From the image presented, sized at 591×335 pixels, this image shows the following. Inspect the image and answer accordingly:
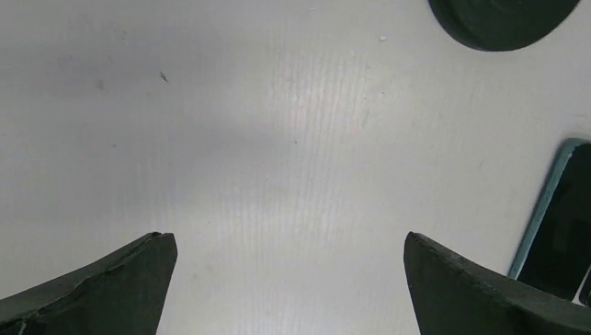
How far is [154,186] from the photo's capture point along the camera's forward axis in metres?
0.252

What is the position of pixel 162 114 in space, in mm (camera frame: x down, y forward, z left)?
(-32, 242, 81)

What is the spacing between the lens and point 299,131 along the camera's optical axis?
0.264 meters

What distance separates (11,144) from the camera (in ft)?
0.746

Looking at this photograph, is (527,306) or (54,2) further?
(54,2)

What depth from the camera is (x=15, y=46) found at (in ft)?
0.711

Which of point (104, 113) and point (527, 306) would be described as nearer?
point (527, 306)

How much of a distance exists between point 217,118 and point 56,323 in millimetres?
186

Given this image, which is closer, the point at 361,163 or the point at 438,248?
the point at 438,248

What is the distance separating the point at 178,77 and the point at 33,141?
3.61 inches

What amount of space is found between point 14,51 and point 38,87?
21 mm

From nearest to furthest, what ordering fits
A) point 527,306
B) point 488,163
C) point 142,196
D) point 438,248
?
1. point 527,306
2. point 438,248
3. point 142,196
4. point 488,163

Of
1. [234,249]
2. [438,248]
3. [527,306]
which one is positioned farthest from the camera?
[234,249]

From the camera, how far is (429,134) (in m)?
0.287

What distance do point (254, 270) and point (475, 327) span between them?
209mm

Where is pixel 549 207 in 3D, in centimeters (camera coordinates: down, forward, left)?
(3.2, 32.1, -20.6)

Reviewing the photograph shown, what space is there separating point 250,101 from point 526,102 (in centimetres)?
20.5

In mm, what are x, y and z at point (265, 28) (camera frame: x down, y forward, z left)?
(-83, 244, 18)

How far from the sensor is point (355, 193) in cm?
28.5

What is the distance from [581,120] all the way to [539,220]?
84 mm

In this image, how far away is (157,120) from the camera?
24.3 cm

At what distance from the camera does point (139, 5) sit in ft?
0.740

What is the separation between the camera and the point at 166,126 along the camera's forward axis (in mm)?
245
